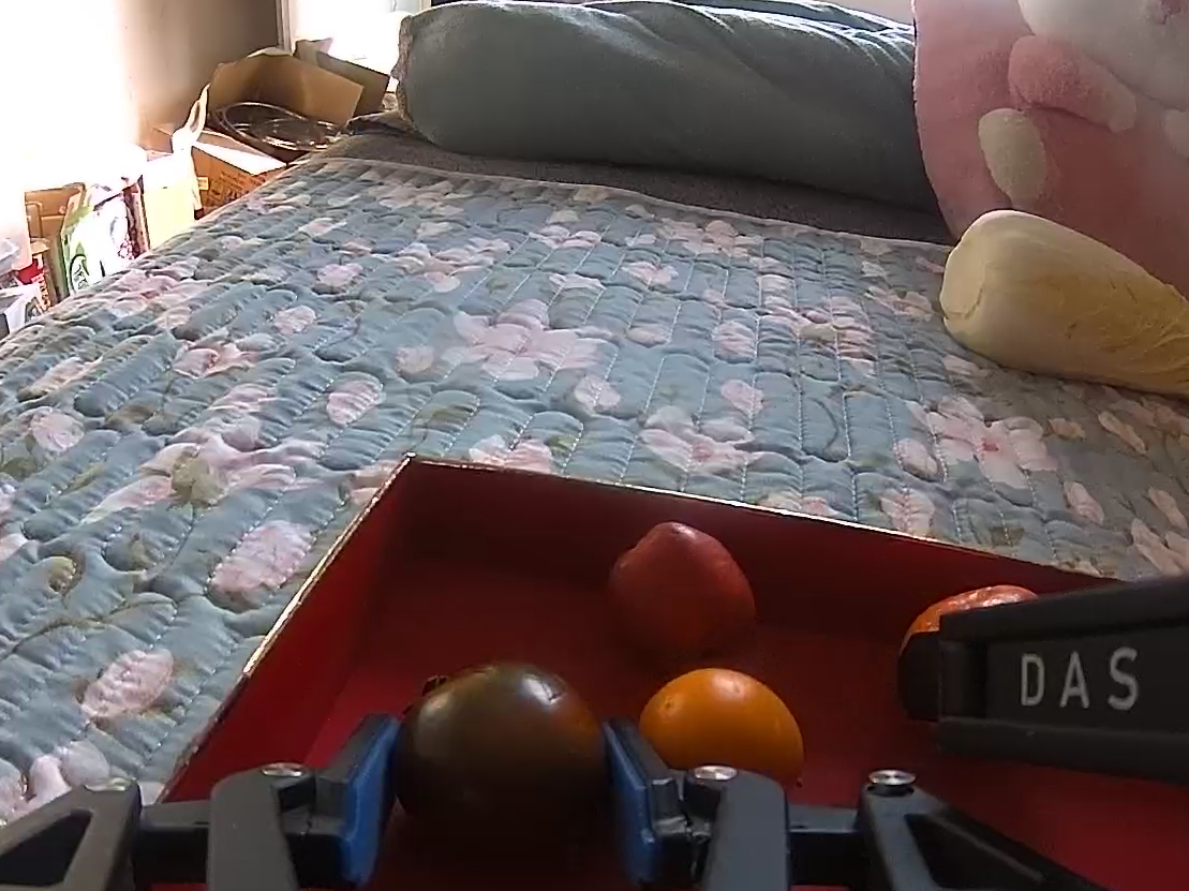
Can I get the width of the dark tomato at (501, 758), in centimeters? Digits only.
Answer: 3.6
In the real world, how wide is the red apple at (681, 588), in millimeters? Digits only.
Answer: 31
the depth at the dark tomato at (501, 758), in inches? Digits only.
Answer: 5.1
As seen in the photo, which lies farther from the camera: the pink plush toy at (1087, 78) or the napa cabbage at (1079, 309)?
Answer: pink plush toy
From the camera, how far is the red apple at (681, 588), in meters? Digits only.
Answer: 0.179
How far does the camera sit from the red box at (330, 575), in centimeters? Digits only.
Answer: 17.5
